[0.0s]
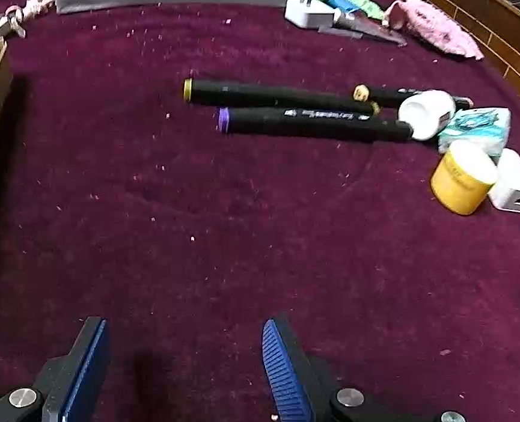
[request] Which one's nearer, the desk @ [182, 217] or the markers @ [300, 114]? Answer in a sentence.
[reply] The desk is nearer the lens.
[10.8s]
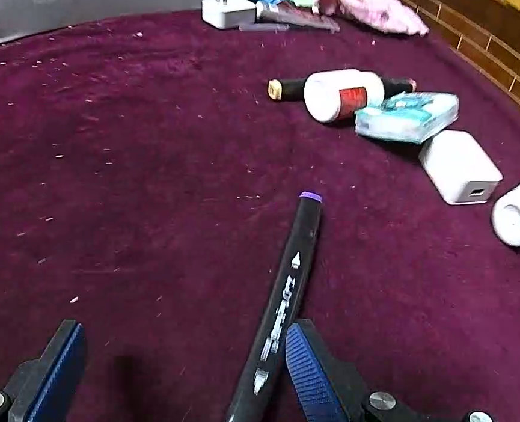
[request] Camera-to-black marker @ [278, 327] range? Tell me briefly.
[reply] Depth: 13.6 cm.
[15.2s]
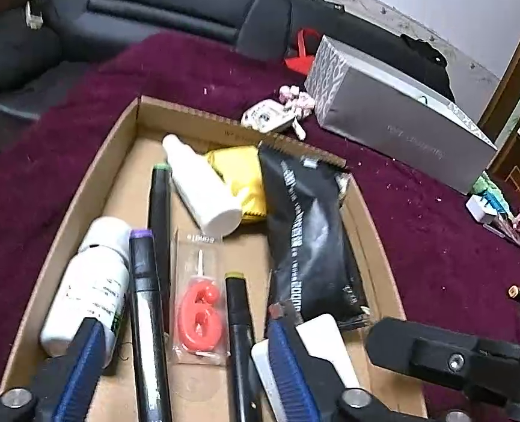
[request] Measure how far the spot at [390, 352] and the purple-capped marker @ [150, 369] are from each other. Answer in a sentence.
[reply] My estimate is 9.7 cm.
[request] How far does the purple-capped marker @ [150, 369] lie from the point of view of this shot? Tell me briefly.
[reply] 14.0 cm, roughly.
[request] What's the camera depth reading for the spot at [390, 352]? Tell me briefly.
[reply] 12.0 cm.
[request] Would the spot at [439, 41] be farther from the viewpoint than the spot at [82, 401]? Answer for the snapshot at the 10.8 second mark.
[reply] Yes.
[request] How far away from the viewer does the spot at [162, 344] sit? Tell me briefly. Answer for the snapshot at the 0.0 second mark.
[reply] About 13.6 cm from the camera.
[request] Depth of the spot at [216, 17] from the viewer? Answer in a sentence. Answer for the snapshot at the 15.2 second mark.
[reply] The depth is 124.9 cm.
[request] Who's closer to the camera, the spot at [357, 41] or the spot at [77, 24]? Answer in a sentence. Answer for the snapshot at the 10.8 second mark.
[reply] The closer one is the spot at [77, 24].
